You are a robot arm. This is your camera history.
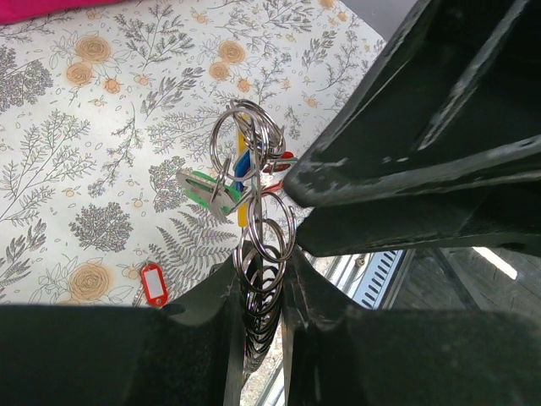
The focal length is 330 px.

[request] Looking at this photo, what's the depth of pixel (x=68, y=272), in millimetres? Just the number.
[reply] 341
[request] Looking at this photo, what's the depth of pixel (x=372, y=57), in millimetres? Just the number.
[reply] 574
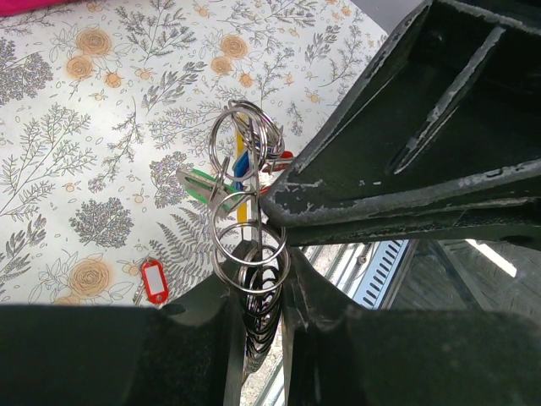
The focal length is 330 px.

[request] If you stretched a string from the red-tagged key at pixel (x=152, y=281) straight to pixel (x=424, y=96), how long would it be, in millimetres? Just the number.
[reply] 336
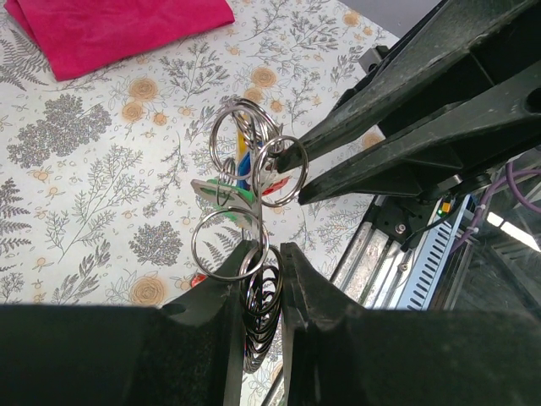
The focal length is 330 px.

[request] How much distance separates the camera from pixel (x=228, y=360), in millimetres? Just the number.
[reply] 64
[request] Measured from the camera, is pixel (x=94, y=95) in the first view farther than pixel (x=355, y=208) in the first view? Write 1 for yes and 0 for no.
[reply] 1
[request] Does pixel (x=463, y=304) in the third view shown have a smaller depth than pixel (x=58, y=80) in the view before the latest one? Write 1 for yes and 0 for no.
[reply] 0
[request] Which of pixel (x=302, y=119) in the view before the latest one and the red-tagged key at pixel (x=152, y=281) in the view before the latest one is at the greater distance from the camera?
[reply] pixel (x=302, y=119) in the view before the latest one
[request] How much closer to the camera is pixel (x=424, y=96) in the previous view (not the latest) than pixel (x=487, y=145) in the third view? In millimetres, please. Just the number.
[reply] 34
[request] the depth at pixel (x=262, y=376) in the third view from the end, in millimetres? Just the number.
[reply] 378
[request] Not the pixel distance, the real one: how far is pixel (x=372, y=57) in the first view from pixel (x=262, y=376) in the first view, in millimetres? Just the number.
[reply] 534
